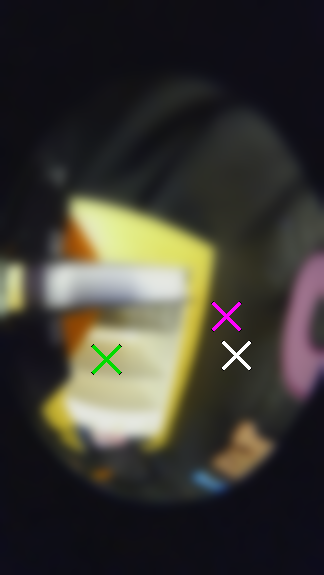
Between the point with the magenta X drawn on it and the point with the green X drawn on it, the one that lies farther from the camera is the point with the magenta X drawn on it.
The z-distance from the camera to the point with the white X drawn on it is 25.4 centimetres.
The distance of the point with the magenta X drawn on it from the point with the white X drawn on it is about 10.1 centimetres.
